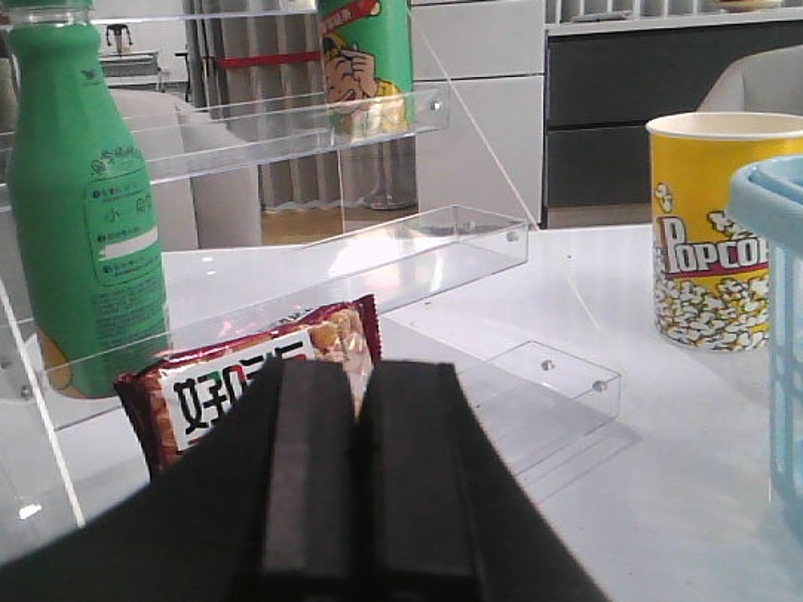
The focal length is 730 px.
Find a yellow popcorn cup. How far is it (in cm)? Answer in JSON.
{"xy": [707, 229], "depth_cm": 55.6}
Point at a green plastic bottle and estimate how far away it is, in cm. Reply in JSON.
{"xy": [79, 208], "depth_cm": 33.9}
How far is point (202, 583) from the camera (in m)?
0.062
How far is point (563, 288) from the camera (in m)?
0.745
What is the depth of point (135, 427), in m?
0.334
